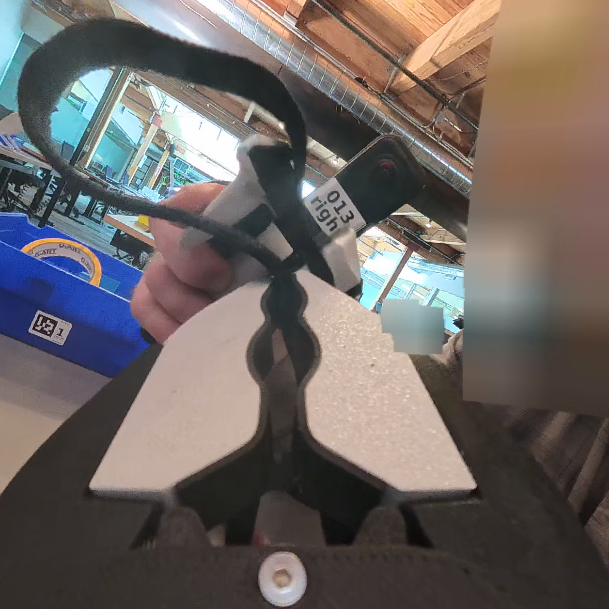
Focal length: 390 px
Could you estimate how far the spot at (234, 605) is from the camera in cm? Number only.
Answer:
4.6
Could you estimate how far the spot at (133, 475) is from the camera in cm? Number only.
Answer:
6.3
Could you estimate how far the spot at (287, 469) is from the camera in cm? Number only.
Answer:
43.1
